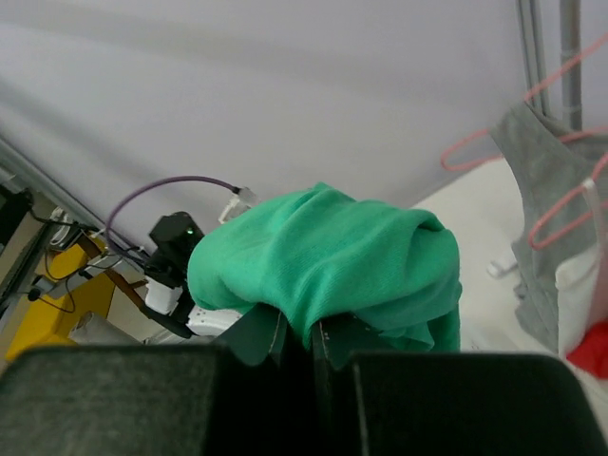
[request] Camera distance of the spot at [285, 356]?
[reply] approximately 0.075 metres
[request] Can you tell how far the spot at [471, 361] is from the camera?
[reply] approximately 0.033 metres
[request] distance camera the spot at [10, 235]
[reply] approximately 0.726 metres
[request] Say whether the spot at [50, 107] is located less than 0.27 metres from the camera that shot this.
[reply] no
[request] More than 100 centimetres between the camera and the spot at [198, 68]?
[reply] no
